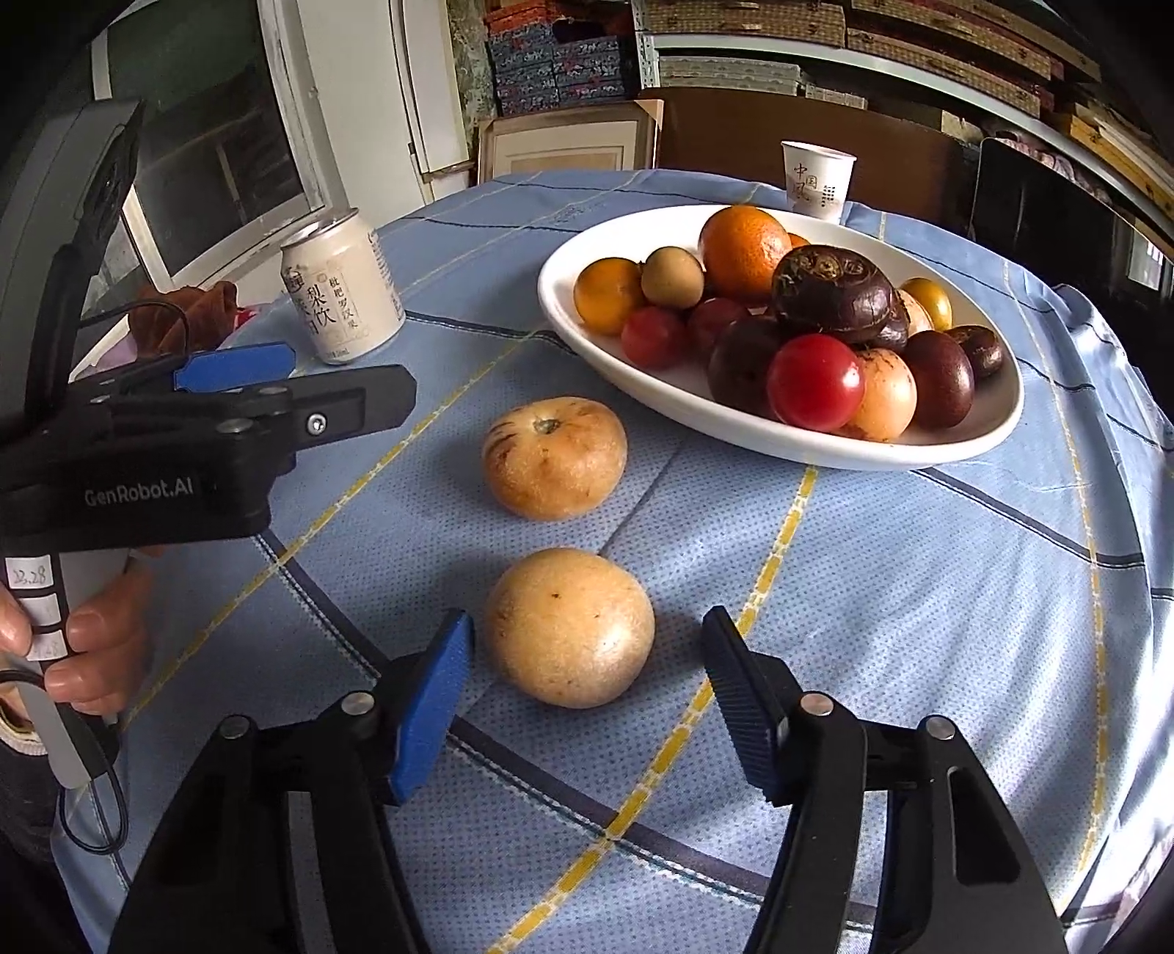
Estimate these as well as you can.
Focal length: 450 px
1. If this image were projected onto a thin screen and watched from behind the screen, would the dark maroon fruit at (939,365) appear to the right or left of the orange fruit at (743,243)?
left
2. Scanning upward from the bottom edge of the image, which of the orange fruit at (743,243) or the tan fruit at (556,455) do you hit last?
the orange fruit
3. Knock the dark maroon fruit at (939,365) into the tan fruit at (556,455): which way does the tan fruit at (556,455) go on camera, right or left?
left
4. If a cloth were dragged sideways across the view toward the left, which would be the final one it met, the red tomato at (813,379) or the tan fruit at (556,455)?
the tan fruit
